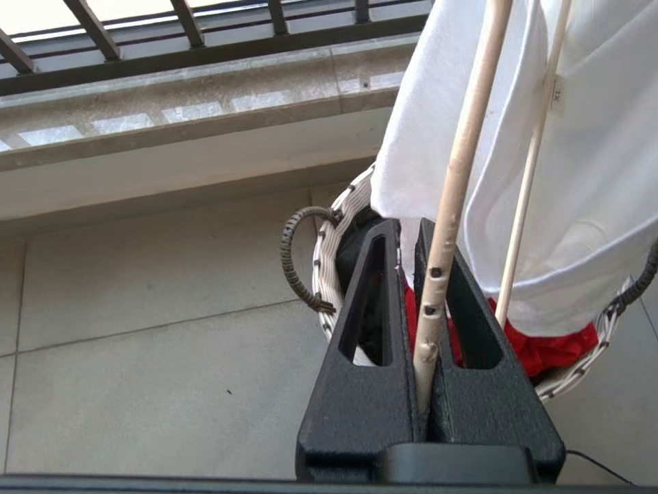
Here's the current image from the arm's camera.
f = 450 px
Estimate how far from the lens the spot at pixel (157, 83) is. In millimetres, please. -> 770 mm
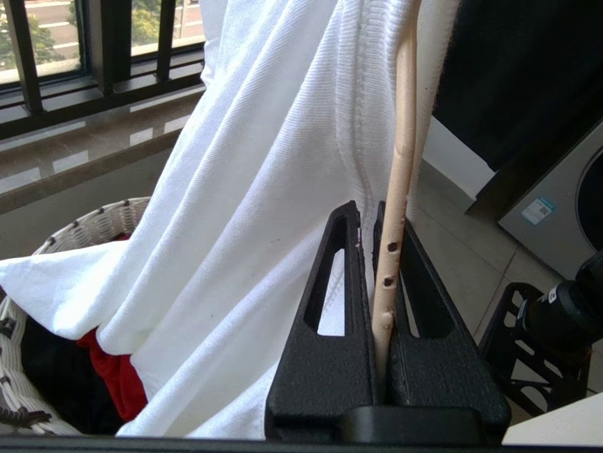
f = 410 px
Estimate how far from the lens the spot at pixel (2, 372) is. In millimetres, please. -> 494 mm
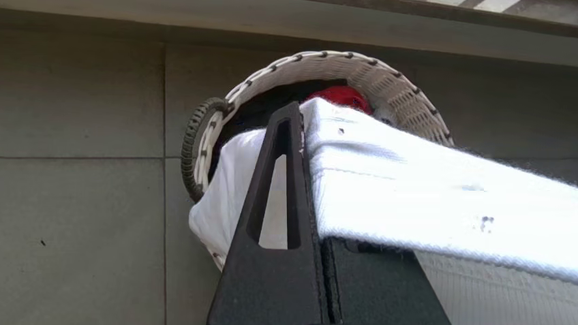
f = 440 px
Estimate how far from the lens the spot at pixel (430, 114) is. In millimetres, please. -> 711 mm
